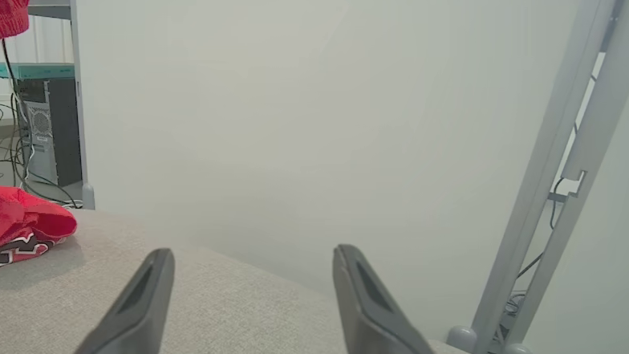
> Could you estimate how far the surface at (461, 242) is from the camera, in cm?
61.5 cm
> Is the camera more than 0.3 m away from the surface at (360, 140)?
yes
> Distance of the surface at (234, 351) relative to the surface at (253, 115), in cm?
49.7 cm
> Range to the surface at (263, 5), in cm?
67.1 cm
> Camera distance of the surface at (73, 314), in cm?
29.8 cm
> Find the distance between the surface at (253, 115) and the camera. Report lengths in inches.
28.5 in
